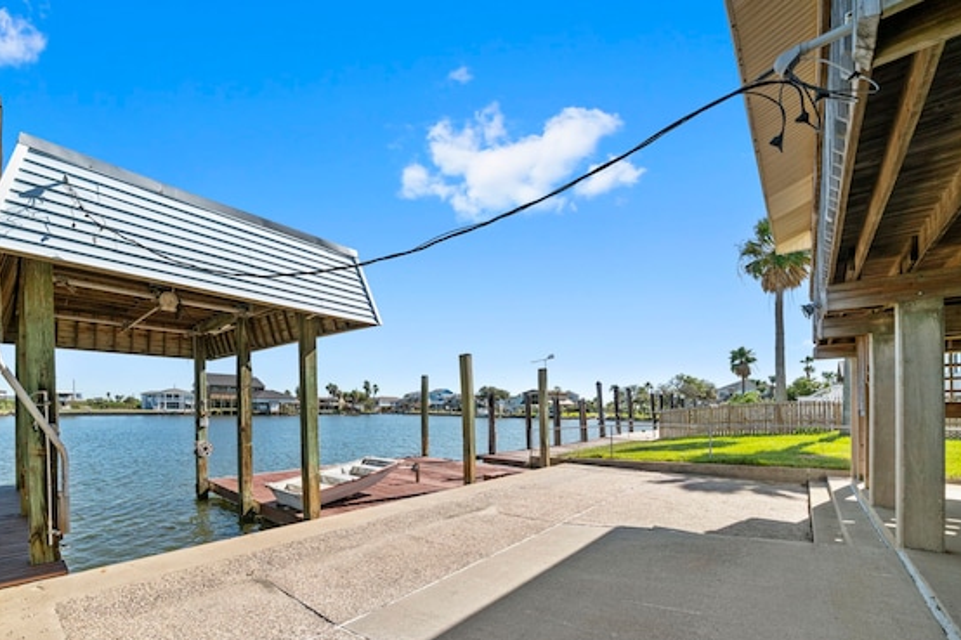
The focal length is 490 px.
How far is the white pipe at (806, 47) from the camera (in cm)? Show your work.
Opposite edges: (773, 72), (852, 19)
Physical size ≈ 43.9 cm
Size in the image = √((852 − 773)² + (72 − 19)²) = 95 px
Depth = focal length × physical size / size in the image = 490 × 43.9 / 95 = 226.4 cm
